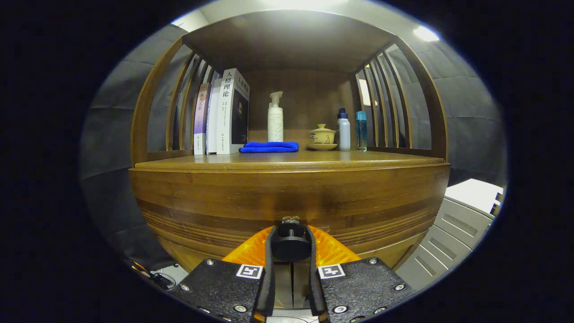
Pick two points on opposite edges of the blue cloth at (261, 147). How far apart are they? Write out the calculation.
Physical size ≈ 14.2 cm
Endpoints: (241, 147), (298, 147)
Size in the image = 298 - 241 = 57 px
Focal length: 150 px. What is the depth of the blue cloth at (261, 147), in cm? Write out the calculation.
Depth = focal length × physical size / size in the image = 150 × 14.2 / 57 = 37.4 cm
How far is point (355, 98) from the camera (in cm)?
47.3
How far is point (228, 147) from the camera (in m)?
0.322
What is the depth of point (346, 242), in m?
0.151
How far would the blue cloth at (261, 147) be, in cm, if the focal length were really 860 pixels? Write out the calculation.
Depth = focal length × physical size / size in the image = 860 × 14.2 / 57 = 214.2 cm
